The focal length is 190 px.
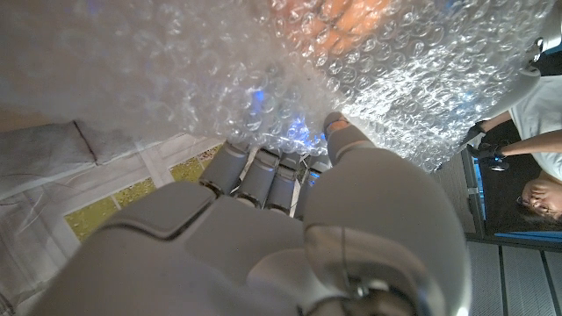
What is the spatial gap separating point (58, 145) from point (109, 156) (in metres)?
0.074

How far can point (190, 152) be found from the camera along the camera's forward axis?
1.668 feet

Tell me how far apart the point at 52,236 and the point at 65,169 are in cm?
11.2

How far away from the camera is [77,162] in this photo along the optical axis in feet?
1.246

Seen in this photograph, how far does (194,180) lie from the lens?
19.80 inches

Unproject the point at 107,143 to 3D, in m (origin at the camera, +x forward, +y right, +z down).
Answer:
(0.411, -0.372, -0.042)

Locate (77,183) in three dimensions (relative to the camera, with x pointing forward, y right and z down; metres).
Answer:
(0.378, -0.400, 0.034)

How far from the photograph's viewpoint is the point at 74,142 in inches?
14.96

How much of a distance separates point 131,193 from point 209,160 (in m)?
0.181

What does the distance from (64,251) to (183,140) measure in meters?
0.290

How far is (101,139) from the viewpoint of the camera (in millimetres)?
405

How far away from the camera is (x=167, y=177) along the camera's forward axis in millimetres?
472

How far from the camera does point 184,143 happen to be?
0.504 m

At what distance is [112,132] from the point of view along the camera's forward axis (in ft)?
1.371
